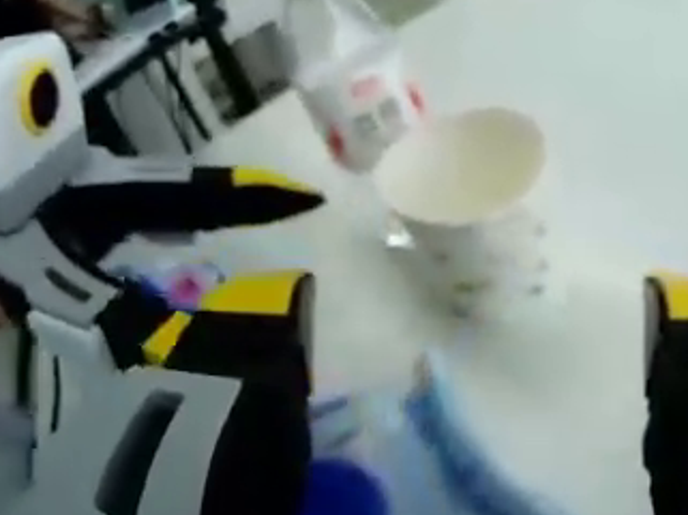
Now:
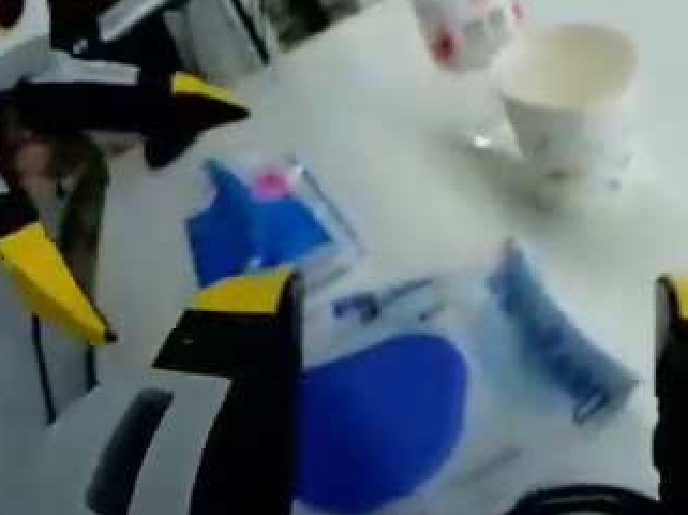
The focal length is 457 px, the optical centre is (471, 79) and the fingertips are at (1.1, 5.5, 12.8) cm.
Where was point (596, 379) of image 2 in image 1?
out of view
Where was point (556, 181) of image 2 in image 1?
[466, 292]
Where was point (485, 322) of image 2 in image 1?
[402, 451]
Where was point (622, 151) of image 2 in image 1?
[536, 256]
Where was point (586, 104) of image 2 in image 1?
[482, 214]
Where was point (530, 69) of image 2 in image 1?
[418, 175]
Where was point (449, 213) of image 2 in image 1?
[362, 323]
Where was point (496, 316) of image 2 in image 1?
[413, 444]
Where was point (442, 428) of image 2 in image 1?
out of view
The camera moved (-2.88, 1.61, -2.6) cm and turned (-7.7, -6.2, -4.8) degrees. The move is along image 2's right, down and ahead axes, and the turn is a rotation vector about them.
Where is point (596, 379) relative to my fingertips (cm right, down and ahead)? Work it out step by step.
Match in image 1: out of view, so can't triangulate
Depth ≈ 12.6 cm
Right of the camera ≈ 4.2 cm
Down from the camera ≈ 10.2 cm
From the fingertips = (right, down, depth) - fingertips = (4.2, 10.2, 12.6) - (1.1, 5.5, 12.8) = (3.1, 4.7, -0.2) cm
If I closed now, would that point be between the fingertips? no
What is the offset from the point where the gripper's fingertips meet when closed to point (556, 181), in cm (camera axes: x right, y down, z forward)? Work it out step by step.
Match in image 1: (466, 292)
Lens distortion: significant, but it mostly cancels in the depth
Corrected for the turn = (466, 292) rotated by (7.7, 6.2, 4.8) degrees = (500, 223)
Parallax in x = 500 - 556 = -56 px
Pixels from centre = 500 - 471 = 29 px
Depth = (focal length * move right - pixels from centre * move ahead) / parallax = (457 * (-2.88) - 29 * (-2.6)) / (-56) = (-1316.16 - (-75.4)) / (-56) = -1240.76 / (-56) = 22.2 cm
Right of the camera ≈ 4.2 cm
Down from the camera ≈ 5.1 cm
From the fingertips = (right, down, depth) - fingertips = (4.2, 5.1, 22.2) - (1.1, 5.5, 12.8) = (3.1, -0.4, 9.4) cm
If I closed now, would that point be between the fingertips? no
